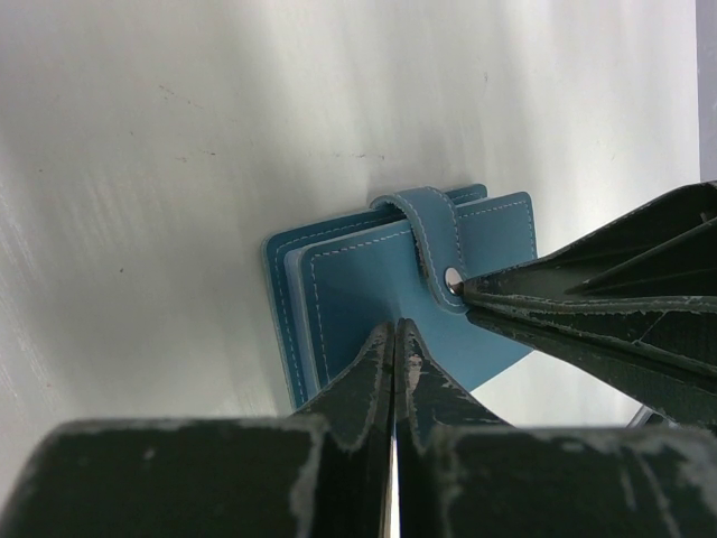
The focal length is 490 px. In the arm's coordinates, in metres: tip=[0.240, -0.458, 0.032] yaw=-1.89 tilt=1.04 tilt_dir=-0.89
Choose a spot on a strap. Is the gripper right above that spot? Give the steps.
Strap: pixel (427, 207)
Where the gripper would land: (347, 320)
Offset right in the image ≈ 0.015 m
Offset up in the image ≈ 0.039 m
Image right, in the arm's axes = (cos(yaw), sin(yaw)) = (cos(-1.89), sin(-1.89)) = (-0.314, -0.949)
Image up, in the arm's axes = (-sin(yaw), cos(yaw)) = (0.949, -0.314)
Move = offset right · image right + offset up · image up = 0.015 · (-0.314, -0.949) + 0.039 · (0.949, -0.314) = (0.032, -0.026) m
Target = tip + move = (0.240, -0.458) + (0.032, -0.026) = (0.272, -0.484) m
Distance to move = √(0.032² + (-0.026)²) = 0.041 m
Lined up (within 0.02 m)? 0.041 ≥ 0.02, so no
